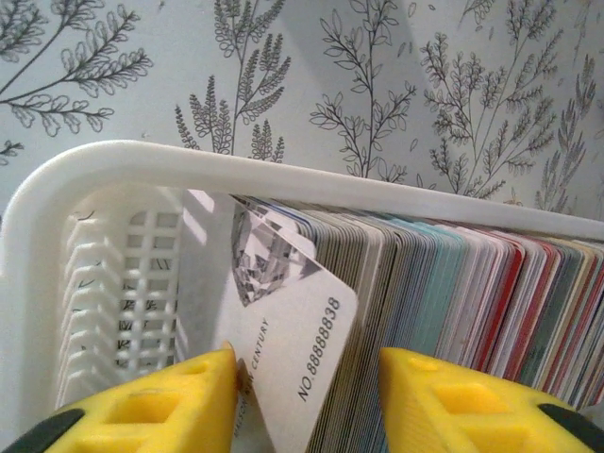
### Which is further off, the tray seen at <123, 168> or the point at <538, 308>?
point at <538, 308>

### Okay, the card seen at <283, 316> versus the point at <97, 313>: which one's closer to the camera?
card seen at <283, 316>

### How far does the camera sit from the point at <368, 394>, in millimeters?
101

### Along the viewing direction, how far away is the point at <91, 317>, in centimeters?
11.5

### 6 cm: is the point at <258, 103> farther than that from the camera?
yes

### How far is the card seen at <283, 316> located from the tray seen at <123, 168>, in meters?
0.043

